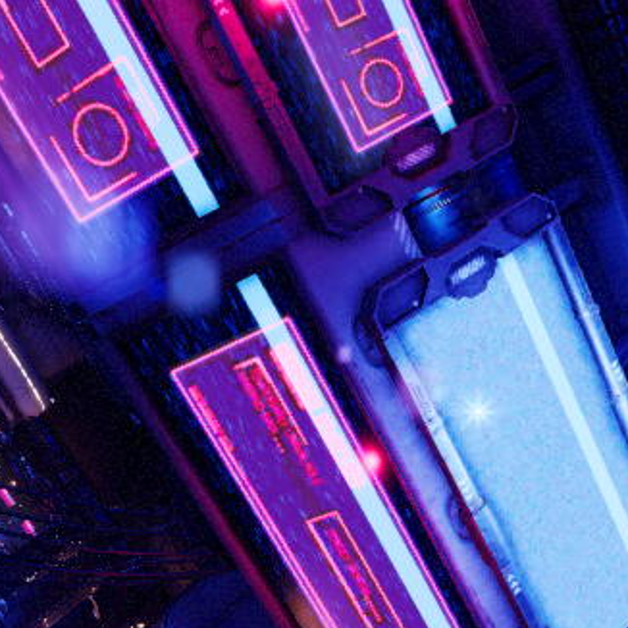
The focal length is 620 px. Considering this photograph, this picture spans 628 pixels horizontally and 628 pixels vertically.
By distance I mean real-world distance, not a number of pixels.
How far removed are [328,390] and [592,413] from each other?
199 centimetres

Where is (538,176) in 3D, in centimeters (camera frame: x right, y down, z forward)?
(209, -128, 581)

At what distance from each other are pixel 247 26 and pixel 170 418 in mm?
2655

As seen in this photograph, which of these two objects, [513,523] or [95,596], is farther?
[95,596]

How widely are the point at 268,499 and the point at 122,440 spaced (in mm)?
28409

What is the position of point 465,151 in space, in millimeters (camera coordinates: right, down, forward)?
(966, -1033, 3983)

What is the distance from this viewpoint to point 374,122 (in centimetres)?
385

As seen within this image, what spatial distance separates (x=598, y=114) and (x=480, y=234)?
207 centimetres

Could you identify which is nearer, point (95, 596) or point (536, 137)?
point (536, 137)

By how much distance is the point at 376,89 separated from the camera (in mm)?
3849

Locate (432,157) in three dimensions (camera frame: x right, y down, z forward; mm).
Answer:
(755, -993, 3969)

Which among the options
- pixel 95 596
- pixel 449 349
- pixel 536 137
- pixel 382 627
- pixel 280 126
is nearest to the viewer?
pixel 280 126

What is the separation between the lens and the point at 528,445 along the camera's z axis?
14.2ft

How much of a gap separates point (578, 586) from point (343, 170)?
350 centimetres

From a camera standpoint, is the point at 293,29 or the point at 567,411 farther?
the point at 567,411

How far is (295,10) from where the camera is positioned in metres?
3.65

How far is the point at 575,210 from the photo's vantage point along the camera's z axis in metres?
5.70

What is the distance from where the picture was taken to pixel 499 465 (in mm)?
4241

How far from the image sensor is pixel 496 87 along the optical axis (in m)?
4.07

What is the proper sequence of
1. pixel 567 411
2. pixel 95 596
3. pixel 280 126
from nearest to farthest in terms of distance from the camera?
pixel 280 126 < pixel 567 411 < pixel 95 596

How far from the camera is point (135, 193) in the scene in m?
4.02

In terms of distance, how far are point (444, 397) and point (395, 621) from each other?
1960 mm

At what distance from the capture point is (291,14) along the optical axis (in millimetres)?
3646
